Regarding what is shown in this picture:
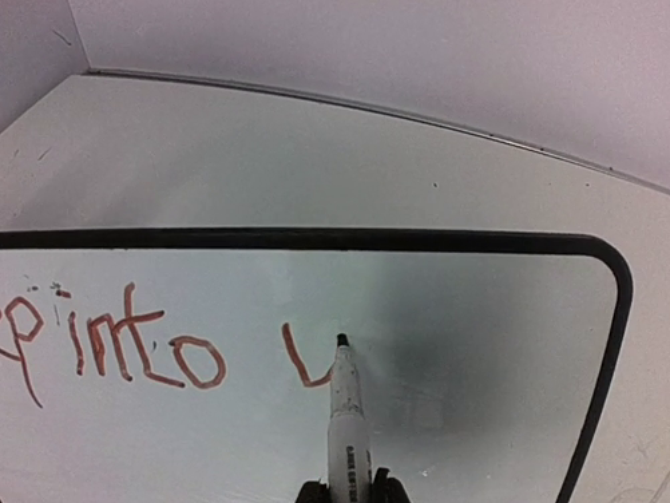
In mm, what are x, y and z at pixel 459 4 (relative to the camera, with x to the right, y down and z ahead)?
(128, -259, 423)

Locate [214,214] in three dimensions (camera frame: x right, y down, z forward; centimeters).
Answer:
(-11.4, -3.5, 42.5)

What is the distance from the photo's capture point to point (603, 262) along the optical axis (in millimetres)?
125

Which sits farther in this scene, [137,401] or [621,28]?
[621,28]

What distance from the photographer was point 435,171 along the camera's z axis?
45.4 cm

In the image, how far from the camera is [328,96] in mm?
577

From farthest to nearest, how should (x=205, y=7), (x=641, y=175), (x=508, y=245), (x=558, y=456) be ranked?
(x=205, y=7)
(x=641, y=175)
(x=558, y=456)
(x=508, y=245)

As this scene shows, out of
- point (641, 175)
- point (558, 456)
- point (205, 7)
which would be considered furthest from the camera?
point (205, 7)

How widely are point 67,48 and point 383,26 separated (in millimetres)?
571

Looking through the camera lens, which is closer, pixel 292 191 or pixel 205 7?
pixel 292 191

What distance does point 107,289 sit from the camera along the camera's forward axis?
0.450 feet

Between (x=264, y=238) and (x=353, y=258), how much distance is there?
2.6cm

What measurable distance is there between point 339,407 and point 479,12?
0.448 m

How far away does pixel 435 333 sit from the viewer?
13.6 centimetres

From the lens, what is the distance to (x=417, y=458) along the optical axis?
0.152 metres

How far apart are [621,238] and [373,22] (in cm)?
35.4

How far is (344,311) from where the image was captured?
0.135 meters

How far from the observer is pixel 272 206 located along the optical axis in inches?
16.85

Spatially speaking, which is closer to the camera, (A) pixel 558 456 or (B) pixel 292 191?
(A) pixel 558 456

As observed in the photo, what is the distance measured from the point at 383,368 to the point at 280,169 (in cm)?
35.3

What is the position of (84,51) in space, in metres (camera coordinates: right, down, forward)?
(-0.457, -0.367, 0.704)

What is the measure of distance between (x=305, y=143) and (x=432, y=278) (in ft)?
1.270

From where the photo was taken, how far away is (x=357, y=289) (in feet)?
0.434
